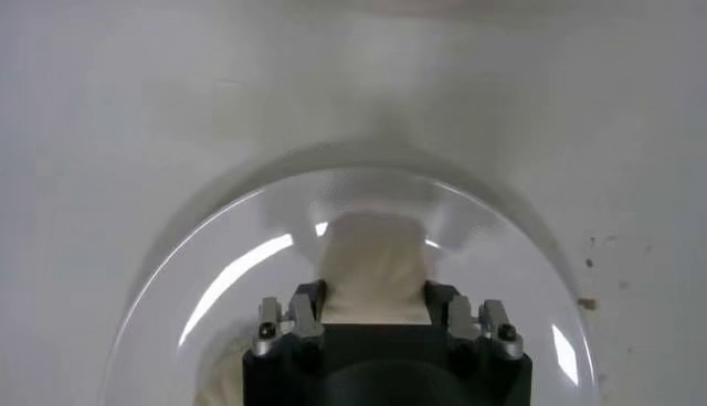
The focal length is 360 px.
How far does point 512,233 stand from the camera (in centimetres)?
22.9

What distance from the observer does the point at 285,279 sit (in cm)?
24.3

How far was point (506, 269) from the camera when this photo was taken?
0.785 ft

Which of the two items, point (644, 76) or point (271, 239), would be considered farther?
point (644, 76)

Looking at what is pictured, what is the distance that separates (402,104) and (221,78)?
126 mm

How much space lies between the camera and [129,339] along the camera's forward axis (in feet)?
0.735

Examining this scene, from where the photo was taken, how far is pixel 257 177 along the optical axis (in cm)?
24.8

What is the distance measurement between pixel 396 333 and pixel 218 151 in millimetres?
169

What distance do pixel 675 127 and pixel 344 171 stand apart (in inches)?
9.84

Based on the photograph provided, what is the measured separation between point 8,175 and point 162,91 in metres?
0.116

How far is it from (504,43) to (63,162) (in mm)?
316

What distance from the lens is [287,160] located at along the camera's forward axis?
0.249 meters

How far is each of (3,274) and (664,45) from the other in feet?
1.610

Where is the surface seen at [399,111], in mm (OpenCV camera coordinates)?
(29, -65, 254)

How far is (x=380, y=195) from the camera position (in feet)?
0.776

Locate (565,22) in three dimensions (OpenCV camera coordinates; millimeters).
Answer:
(151, -132, 260)

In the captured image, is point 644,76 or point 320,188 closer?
point 320,188

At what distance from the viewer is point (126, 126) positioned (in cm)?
24.3

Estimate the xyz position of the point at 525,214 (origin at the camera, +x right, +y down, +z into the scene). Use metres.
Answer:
(0.121, 0.007, 0.260)

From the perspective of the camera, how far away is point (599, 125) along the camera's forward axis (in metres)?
0.263
